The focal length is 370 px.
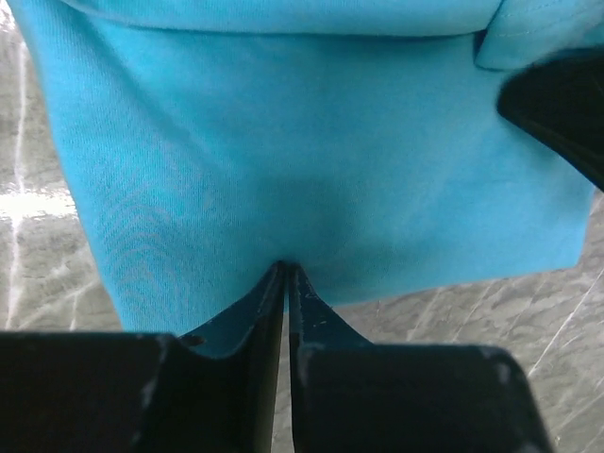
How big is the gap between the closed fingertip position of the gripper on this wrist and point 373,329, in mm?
62

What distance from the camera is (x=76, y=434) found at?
0.029m

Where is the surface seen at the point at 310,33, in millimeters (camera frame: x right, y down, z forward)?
(3, -57, 107)

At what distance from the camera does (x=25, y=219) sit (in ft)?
0.396

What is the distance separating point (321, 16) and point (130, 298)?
4.24 inches

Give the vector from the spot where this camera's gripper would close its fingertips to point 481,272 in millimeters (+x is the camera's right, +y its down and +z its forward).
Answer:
(87, 2, 15)

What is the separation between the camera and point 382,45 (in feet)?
0.372

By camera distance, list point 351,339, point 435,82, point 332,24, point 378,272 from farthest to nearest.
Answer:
point 378,272 → point 435,82 → point 332,24 → point 351,339

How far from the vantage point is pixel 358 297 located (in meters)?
0.155

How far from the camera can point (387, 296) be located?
160 mm

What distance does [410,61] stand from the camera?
0.118 metres

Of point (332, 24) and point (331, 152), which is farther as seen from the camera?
point (331, 152)

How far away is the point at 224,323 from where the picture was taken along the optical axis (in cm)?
8.7

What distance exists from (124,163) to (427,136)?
10.1 centimetres

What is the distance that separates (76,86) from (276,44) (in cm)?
5.6

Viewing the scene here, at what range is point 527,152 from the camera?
0.143 meters

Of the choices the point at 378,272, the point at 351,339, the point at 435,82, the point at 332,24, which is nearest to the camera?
the point at 351,339

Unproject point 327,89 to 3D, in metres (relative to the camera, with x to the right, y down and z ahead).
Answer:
(0.009, -0.044, 0.116)

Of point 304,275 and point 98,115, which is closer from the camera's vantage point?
point 98,115

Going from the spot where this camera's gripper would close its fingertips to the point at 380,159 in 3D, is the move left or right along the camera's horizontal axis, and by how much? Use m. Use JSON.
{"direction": "right", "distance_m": 0.034}

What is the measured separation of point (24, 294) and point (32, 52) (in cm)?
8.3

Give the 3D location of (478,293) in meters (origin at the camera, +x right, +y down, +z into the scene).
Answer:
(0.093, 0.034, 0.192)

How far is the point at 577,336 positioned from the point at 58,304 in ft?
0.938

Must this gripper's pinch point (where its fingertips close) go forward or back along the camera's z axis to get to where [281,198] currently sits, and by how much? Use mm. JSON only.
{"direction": "back", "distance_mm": 21}

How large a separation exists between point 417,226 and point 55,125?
12.6cm

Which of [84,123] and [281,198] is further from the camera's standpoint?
[281,198]

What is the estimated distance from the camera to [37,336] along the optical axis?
3.4cm
